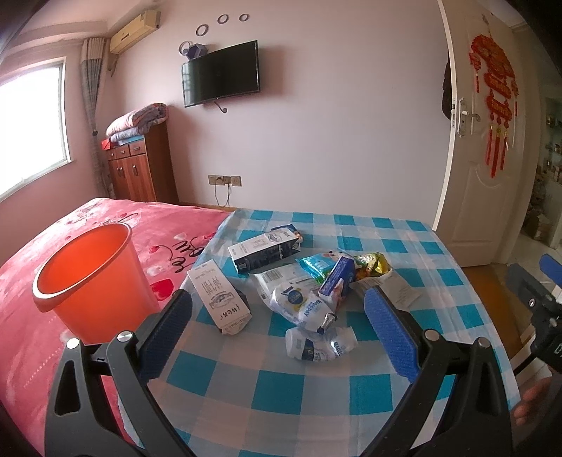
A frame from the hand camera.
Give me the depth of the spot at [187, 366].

The spot at [187, 366] sits about 222 mm away.

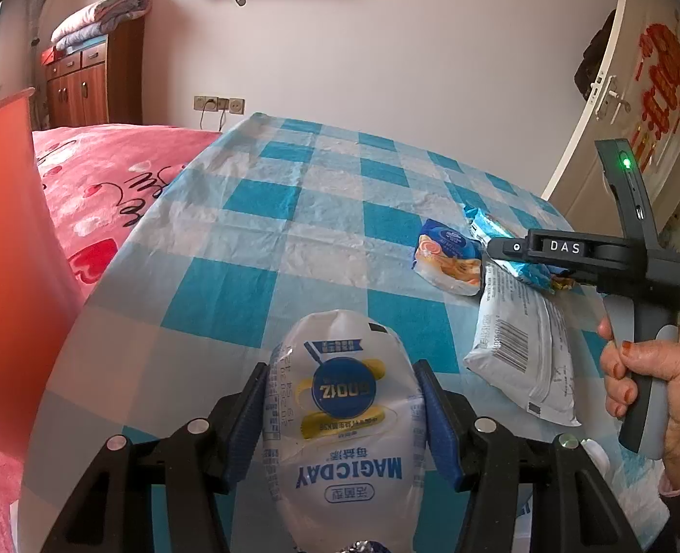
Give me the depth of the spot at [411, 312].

The spot at [411, 312] sits about 183 mm away.

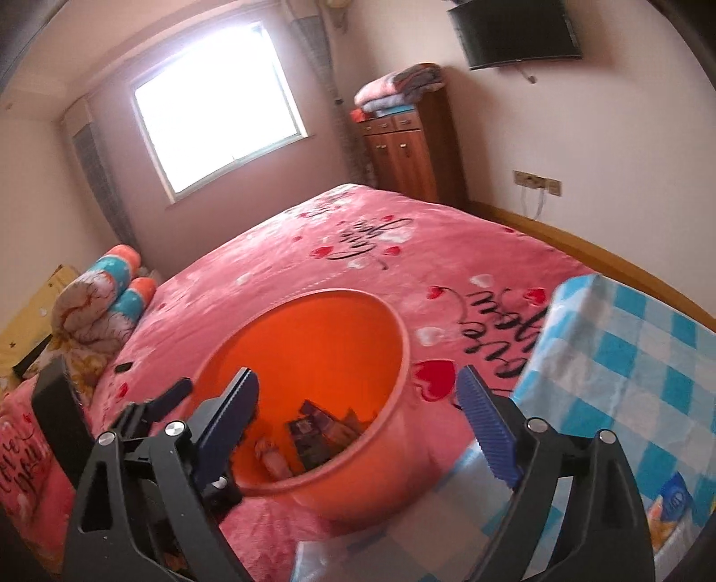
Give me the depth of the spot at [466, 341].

The spot at [466, 341] sits about 465 mm away.

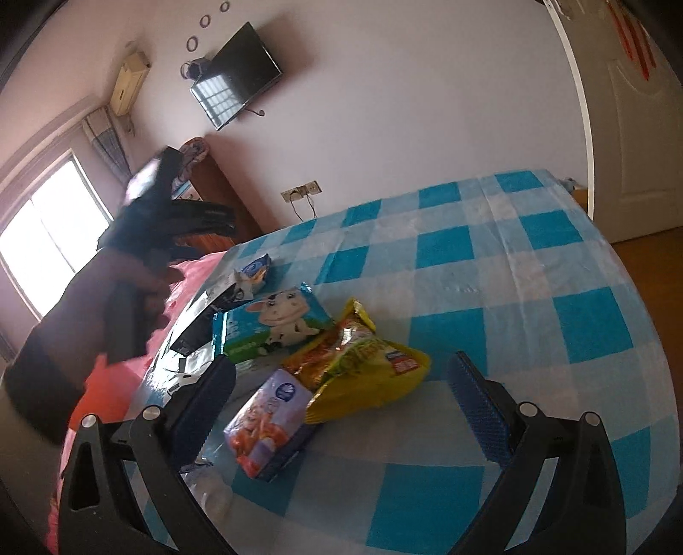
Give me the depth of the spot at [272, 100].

The spot at [272, 100] sits about 1249 mm away.

